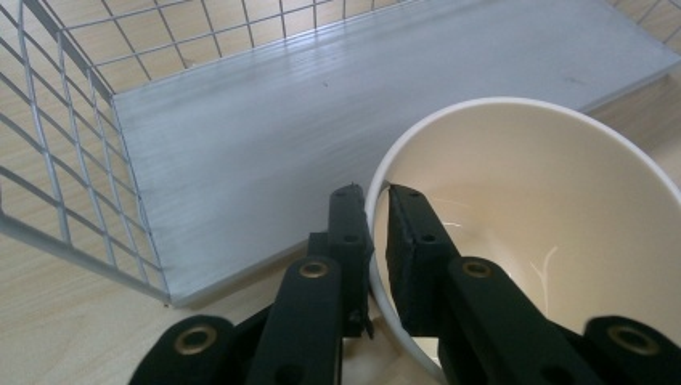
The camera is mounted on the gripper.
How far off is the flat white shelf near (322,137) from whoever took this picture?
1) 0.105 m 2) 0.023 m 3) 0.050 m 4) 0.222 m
4
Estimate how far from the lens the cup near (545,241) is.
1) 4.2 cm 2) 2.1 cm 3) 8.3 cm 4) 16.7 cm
4
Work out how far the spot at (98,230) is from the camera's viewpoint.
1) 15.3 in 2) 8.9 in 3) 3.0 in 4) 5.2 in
4
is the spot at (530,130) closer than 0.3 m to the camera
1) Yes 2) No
1
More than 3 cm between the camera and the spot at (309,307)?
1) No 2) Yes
2
